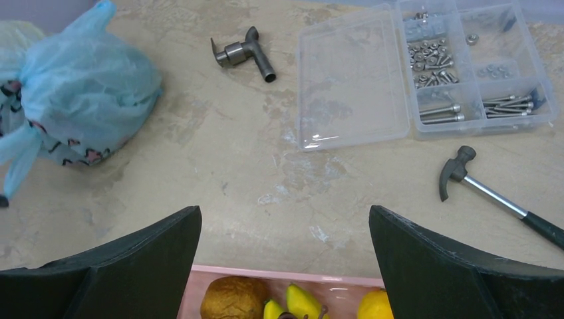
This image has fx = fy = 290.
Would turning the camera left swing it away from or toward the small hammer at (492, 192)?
away from

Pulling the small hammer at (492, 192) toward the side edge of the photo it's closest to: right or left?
right

